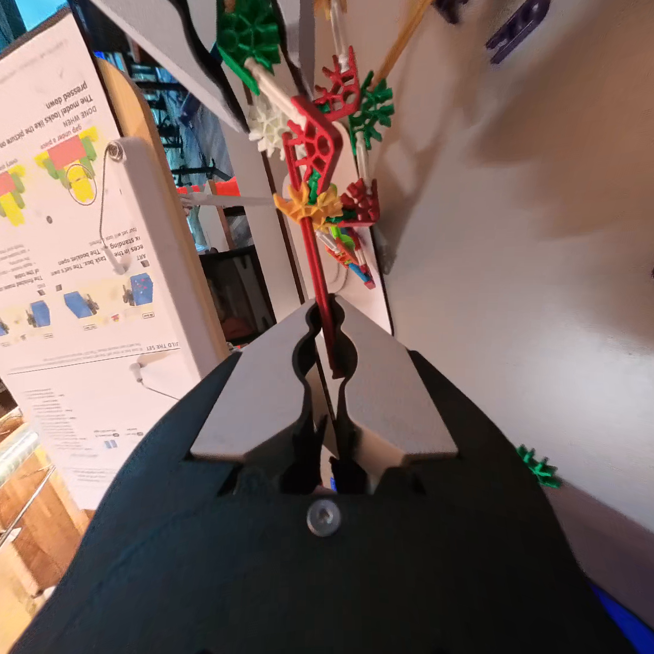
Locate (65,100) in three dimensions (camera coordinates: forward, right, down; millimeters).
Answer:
(198, -189, -164)

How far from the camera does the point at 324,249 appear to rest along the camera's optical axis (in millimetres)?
317

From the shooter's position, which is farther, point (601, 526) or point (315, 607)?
point (601, 526)

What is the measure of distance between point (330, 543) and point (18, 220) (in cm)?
36.2

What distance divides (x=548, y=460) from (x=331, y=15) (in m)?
0.274

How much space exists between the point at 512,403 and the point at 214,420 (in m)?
0.198

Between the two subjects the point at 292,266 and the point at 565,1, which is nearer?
the point at 565,1

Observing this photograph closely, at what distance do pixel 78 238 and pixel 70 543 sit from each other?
5.394 meters

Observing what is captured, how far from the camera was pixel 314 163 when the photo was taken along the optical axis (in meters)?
0.107

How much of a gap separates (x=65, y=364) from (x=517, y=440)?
1.370 feet

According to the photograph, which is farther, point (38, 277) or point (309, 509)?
point (38, 277)

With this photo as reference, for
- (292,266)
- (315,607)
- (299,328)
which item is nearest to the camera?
(315,607)

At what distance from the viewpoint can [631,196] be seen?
0.375 feet

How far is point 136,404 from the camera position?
27.7 cm

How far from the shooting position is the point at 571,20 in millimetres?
114

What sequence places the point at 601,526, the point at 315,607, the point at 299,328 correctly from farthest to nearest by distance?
1. the point at 601,526
2. the point at 299,328
3. the point at 315,607

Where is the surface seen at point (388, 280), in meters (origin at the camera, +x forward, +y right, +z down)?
(0.257, 0.058, -0.044)

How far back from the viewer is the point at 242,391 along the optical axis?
0.079 metres

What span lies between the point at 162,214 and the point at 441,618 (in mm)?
246

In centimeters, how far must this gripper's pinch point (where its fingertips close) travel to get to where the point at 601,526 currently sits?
21.2

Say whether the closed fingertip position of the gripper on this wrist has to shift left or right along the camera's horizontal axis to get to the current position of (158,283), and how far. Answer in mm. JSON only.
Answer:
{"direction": "left", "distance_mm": 124}

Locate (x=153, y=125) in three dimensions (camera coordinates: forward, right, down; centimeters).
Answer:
(19.9, -12.6, -14.6)

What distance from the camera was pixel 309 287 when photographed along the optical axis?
395mm

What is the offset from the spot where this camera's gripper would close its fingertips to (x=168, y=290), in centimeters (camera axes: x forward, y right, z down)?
(5.0, -11.7, -1.1)

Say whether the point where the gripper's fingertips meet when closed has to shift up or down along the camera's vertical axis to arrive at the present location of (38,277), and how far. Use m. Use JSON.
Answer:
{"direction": "up", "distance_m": 0.032}

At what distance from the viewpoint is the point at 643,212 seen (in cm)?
11.3

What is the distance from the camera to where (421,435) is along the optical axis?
0.220 ft
